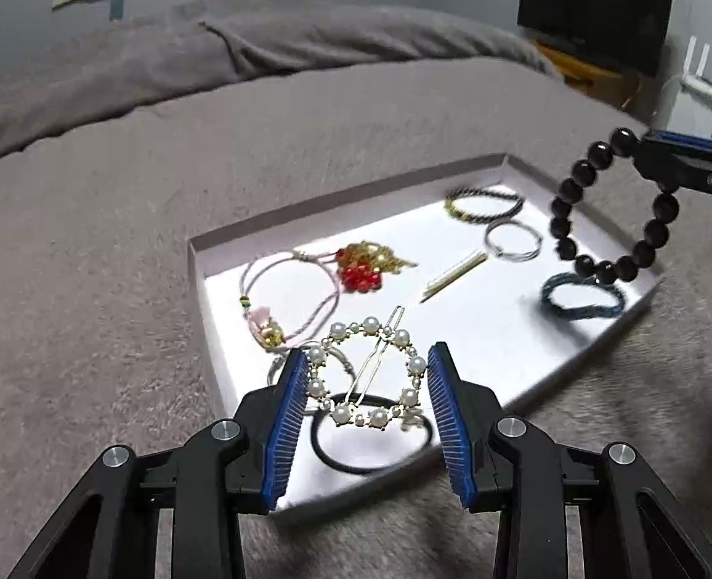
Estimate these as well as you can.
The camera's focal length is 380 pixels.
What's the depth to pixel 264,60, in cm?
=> approx. 58.9 cm
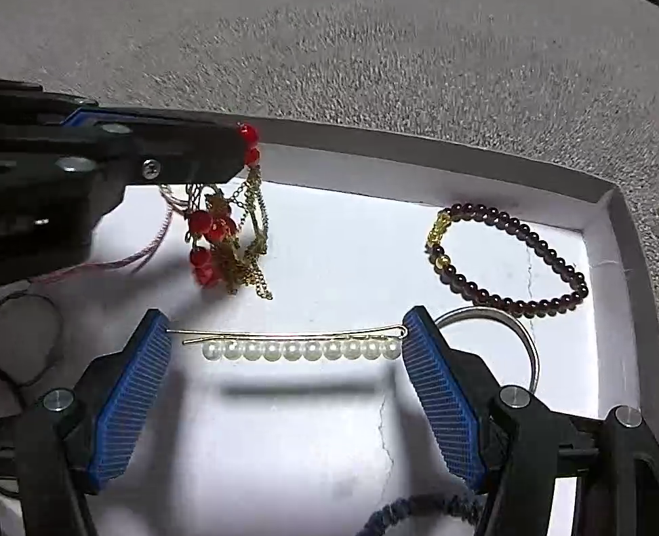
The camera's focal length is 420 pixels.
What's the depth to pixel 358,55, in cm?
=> approx. 25.4 cm
